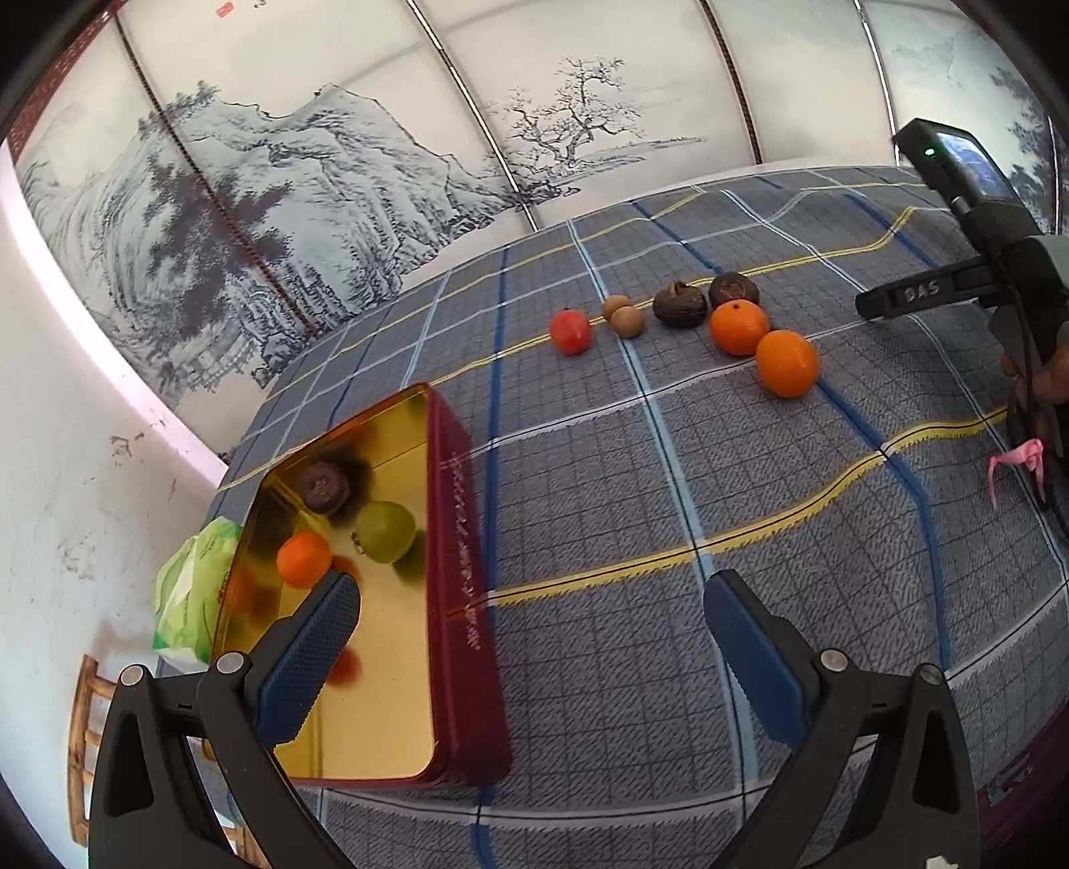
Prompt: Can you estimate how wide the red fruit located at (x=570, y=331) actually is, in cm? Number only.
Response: 3.1

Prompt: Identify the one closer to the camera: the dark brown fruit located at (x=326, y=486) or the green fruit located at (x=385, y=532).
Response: green fruit

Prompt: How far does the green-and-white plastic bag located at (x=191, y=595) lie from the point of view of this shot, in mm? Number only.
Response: 213

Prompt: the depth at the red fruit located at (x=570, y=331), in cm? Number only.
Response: 28.7

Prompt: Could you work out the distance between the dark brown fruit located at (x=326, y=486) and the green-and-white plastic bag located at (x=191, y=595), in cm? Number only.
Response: 14.4

